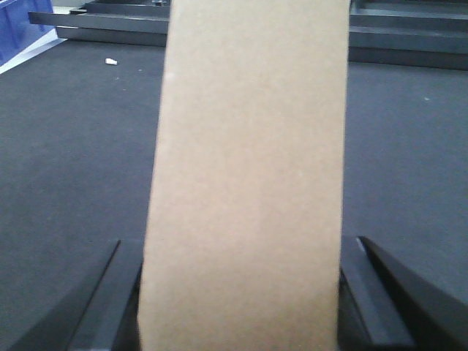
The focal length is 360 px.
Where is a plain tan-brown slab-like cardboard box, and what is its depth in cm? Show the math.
Pixel: (248, 183)
Edge pixels: (153, 172), (342, 179)
Span in pixels = √((342 − 153)² + (179 − 172)²) = 189 px
Physical span ≈ 4.7 cm
Depth = focal length × physical span / span in pixels = 360 × 4.7 / 189 = 9.0 cm
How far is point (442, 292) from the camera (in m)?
0.081
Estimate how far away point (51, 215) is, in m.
0.550
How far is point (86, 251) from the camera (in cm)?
49.1
